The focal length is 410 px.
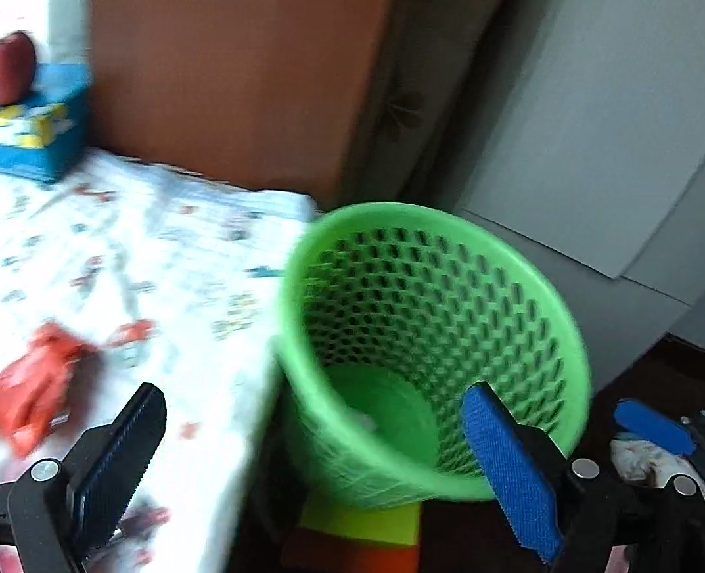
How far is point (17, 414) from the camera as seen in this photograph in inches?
7.07

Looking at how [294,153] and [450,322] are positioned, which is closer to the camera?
[294,153]

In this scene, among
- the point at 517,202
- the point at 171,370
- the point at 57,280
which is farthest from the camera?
the point at 517,202

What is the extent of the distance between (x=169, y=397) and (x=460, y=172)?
0.582 meters

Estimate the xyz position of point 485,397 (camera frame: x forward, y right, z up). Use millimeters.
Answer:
(105, 37, -31)

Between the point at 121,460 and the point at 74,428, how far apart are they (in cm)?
19.4

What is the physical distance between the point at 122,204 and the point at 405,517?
0.462 meters

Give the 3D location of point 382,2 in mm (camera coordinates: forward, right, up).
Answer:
(265, 30, 225)

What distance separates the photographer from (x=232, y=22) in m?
0.286

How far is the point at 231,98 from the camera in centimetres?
34.1

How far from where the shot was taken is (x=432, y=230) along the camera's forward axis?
1.288 feet

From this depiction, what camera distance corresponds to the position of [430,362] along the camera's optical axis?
48.3 centimetres

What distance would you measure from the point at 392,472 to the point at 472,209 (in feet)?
1.738

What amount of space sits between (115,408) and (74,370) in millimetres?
45

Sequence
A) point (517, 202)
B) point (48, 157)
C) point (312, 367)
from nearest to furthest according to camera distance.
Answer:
point (312, 367) → point (48, 157) → point (517, 202)

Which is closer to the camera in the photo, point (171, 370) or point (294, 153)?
point (171, 370)

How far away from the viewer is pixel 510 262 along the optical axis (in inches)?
15.07

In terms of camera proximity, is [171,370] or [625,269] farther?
[625,269]

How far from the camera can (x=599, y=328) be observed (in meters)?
0.806

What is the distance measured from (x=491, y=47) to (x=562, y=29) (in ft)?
0.541

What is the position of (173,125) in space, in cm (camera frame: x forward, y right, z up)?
(36.6, -18.3, 16.7)

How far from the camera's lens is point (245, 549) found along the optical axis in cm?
41.7

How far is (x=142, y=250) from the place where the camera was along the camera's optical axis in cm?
32.2
